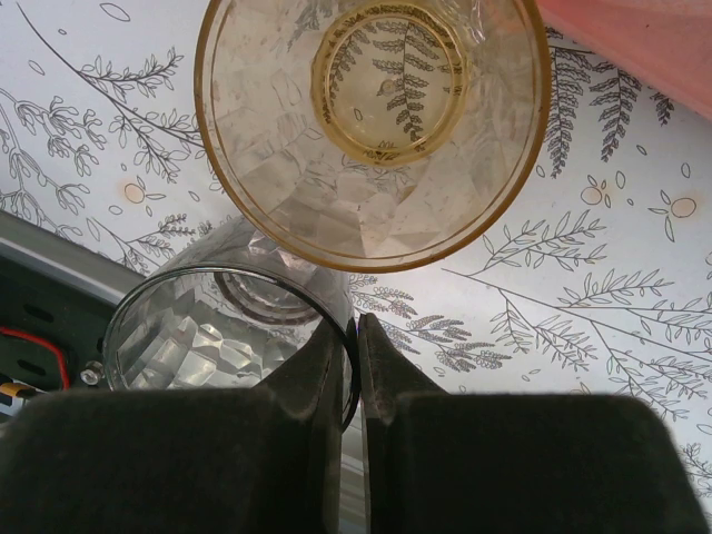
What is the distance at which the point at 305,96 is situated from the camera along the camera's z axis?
0.162 meters

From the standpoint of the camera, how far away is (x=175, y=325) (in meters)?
0.152

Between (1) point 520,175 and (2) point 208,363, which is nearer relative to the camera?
(1) point 520,175

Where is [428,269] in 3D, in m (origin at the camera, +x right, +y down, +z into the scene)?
(0.030, 0.002, 0.189)

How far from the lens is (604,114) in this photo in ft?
0.504

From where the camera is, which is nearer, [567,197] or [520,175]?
[520,175]

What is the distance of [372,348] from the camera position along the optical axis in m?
0.106

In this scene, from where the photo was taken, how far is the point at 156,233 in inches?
7.84

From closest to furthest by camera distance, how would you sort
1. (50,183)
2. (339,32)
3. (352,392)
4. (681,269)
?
1. (352,392)
2. (339,32)
3. (681,269)
4. (50,183)

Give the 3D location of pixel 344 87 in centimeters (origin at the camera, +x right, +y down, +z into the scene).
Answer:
(-0.5, -6.5, 15.9)

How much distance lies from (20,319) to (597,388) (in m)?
0.289

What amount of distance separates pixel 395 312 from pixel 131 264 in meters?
0.128

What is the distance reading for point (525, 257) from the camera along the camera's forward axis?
7.12 inches

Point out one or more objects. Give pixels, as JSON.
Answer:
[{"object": "amber glass", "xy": [373, 122]}, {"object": "grey glass", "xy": [211, 334]}]

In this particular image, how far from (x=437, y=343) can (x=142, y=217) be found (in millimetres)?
147

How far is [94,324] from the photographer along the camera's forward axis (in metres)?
0.218

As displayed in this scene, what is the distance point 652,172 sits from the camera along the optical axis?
16.0 centimetres

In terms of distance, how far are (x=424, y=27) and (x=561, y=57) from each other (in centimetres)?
4.8
